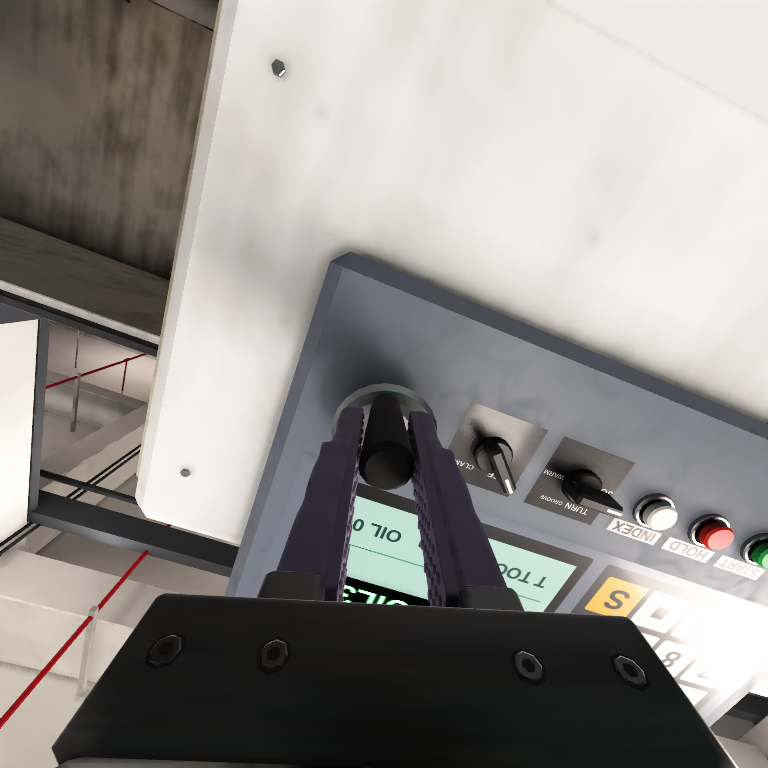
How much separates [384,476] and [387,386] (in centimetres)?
7.1

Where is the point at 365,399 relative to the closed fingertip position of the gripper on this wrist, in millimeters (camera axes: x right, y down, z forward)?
(-11, -12, 18)

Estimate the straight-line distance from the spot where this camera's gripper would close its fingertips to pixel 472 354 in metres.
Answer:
0.084

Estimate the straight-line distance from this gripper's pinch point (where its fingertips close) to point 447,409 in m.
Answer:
0.073

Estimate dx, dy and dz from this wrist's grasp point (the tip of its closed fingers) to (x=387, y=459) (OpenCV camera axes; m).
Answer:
(0.001, 0.008, -0.045)

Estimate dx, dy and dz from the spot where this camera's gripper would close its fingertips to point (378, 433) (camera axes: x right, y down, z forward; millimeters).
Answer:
(-3, -1, -37)

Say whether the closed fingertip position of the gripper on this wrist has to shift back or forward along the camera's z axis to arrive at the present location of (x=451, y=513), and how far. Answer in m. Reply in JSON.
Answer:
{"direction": "back", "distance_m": 0.074}

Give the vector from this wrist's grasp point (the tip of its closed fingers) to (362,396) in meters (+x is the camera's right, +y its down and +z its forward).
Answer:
(-0.013, -0.013, 0.018)

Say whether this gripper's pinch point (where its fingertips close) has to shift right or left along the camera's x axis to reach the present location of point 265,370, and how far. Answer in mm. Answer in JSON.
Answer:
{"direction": "left", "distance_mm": 87}

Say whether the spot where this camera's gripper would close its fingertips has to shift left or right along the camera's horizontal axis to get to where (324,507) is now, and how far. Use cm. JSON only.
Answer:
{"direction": "left", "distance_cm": 1.7}

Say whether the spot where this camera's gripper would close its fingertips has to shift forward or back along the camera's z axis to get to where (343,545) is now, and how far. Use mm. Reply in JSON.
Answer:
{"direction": "back", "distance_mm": 86}

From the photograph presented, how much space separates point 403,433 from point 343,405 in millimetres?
63

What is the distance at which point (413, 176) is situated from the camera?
0.201m

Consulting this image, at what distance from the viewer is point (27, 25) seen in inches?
44.59

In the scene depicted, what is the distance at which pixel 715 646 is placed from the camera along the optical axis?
0.302 meters

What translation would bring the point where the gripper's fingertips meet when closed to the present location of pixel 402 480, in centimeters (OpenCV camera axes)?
(0.6, 1.6, -4.2)

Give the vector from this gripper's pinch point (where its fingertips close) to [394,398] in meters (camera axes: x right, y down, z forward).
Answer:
(0.005, -0.013, 0.010)

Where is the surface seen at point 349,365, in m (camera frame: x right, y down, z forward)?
(-0.023, -0.012, 0.216)

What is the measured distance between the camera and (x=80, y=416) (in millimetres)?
5259
